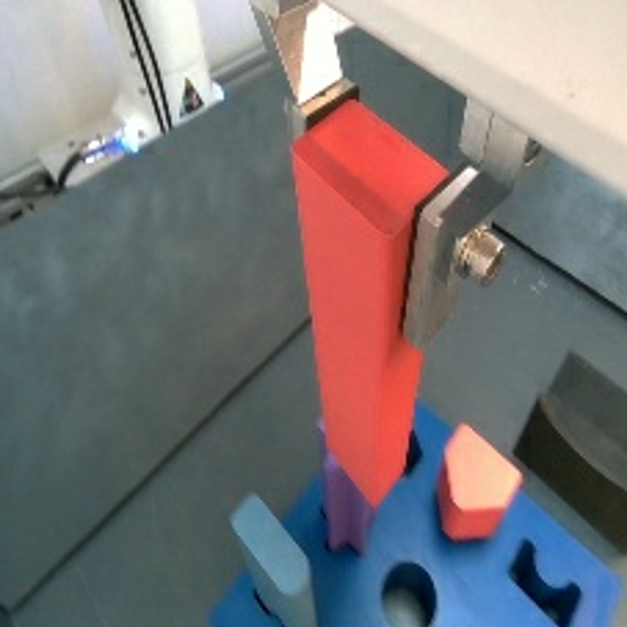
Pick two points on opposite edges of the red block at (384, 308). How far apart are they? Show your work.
Physical size ≈ 14.3 cm
Edge pixels: (361, 107), (403, 466)
Size in the image = √((403 − 361)² + (466 − 107)²) = 361 px
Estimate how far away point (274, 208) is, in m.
0.497
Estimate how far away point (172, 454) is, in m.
0.442
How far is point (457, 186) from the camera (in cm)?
11.0
